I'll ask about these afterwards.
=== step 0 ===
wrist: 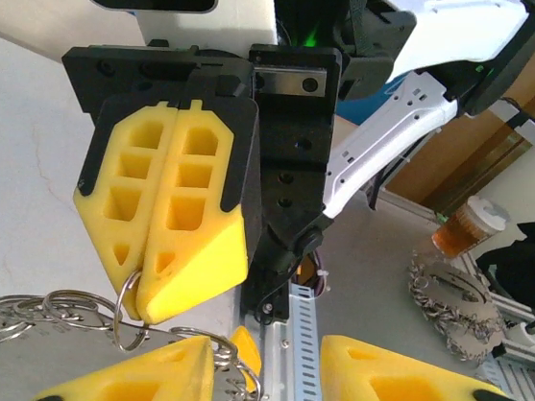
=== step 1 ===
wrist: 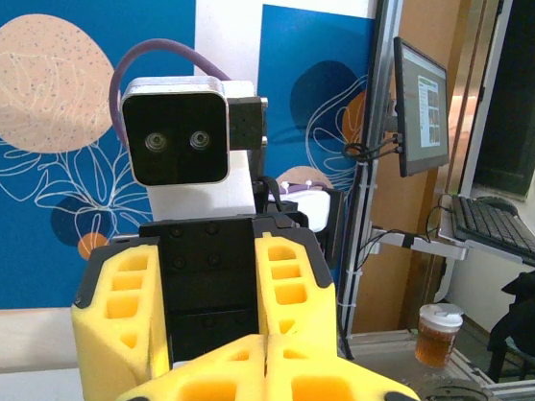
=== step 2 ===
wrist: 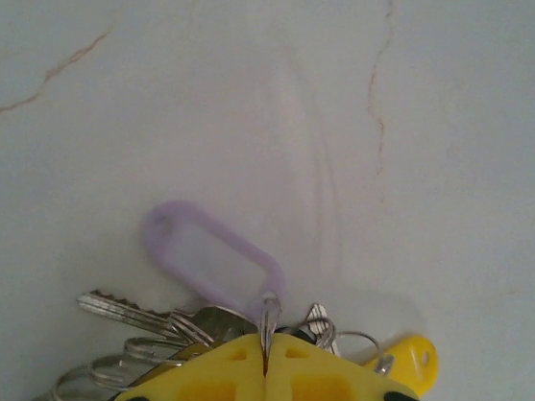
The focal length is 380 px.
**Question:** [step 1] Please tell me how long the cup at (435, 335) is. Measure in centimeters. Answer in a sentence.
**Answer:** It's about 14.9cm long.

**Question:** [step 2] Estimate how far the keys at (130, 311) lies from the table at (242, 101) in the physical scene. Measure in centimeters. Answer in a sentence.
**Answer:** It comes to 8.1cm.

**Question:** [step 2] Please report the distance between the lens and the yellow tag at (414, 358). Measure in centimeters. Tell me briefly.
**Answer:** Looks like 14.5cm.

